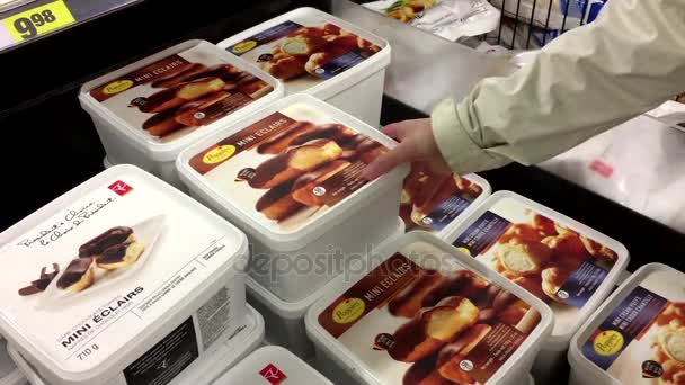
### how long is the product label at (288, 167) actually, not in the image
approx. 8.5 inches

### Is the white plastic container at (301, 175) more than 12 inches in width? Reply YES or NO.
NO

### What's the straight distance from the product label at (288, 167) over to the jacket cuff at (459, 142)?
approx. 7.5 inches

### Estimate the camera's range to the jacket cuff at (459, 142).
approx. 40.4 inches

